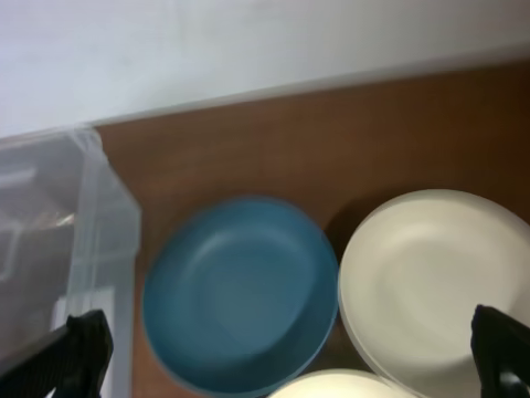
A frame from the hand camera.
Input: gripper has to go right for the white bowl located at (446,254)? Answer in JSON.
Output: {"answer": true}
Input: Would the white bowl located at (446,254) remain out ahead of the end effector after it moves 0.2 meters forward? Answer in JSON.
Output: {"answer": true}
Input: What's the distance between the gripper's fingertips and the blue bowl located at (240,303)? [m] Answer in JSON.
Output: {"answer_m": 0.322}
